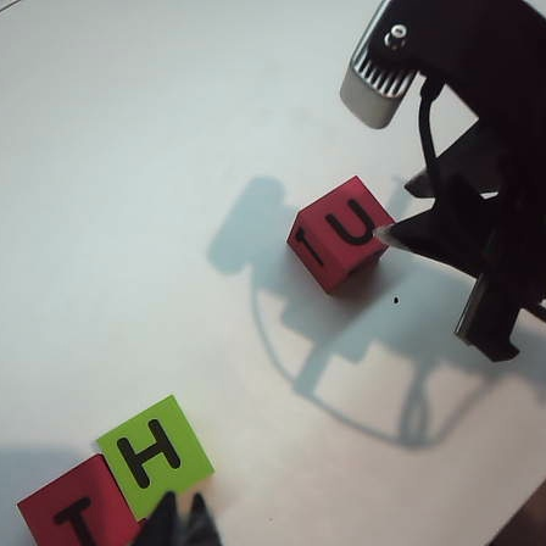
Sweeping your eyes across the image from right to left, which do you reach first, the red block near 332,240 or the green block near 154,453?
the red block
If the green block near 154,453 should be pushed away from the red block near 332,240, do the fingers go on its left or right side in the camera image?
right
